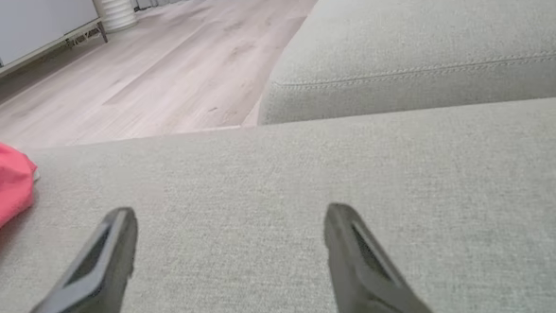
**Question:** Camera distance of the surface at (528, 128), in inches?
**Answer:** 12.3 in

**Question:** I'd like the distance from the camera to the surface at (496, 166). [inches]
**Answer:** 10.7 in

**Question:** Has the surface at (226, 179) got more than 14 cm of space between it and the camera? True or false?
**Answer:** True

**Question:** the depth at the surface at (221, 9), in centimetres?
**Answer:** 315.0 cm

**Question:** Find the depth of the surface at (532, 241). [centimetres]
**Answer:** 21.3 cm

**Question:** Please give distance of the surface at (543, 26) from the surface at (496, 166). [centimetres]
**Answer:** 35.8 cm

